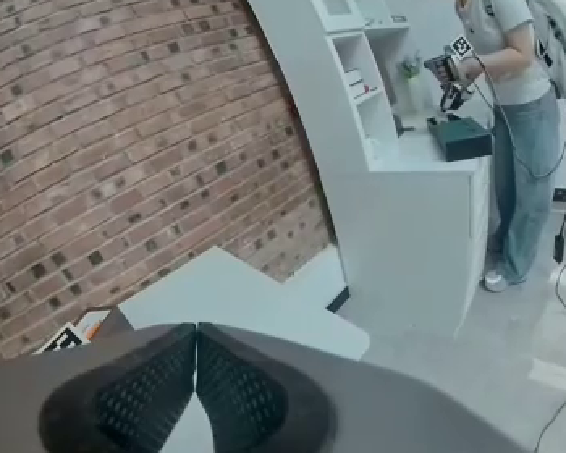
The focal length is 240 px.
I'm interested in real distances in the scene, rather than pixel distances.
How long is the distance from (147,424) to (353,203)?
3.489 ft

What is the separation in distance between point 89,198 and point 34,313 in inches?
16.76

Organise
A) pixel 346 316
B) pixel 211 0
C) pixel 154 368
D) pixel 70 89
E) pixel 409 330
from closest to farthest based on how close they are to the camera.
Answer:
pixel 154 368
pixel 70 89
pixel 211 0
pixel 409 330
pixel 346 316

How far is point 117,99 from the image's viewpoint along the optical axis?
573 millimetres

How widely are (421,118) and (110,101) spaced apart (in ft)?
4.682

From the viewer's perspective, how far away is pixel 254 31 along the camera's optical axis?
2.825ft

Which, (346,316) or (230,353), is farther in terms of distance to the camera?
(346,316)

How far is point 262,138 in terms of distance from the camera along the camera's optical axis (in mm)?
954

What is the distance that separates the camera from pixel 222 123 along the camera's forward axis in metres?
0.828

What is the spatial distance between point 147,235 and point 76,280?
277 mm

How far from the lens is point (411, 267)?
103.0cm

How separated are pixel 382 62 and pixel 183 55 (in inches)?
48.96

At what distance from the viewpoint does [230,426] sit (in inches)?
3.24

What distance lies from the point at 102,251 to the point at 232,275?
41.6 cm

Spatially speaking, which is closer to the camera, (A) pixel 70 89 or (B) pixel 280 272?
(A) pixel 70 89

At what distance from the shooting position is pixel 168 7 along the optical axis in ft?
2.017

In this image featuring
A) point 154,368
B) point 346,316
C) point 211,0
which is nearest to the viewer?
point 154,368

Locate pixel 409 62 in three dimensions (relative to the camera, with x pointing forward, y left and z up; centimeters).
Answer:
(127.3, -80.0, 90.9)

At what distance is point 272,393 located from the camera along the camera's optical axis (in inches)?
2.69

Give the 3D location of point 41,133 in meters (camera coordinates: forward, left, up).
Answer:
(0.440, 0.665, 0.264)

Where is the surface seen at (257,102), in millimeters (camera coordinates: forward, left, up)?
(917, 80, 492)

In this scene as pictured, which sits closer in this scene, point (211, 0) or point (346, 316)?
point (211, 0)

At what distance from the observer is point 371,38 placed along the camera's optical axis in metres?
1.176
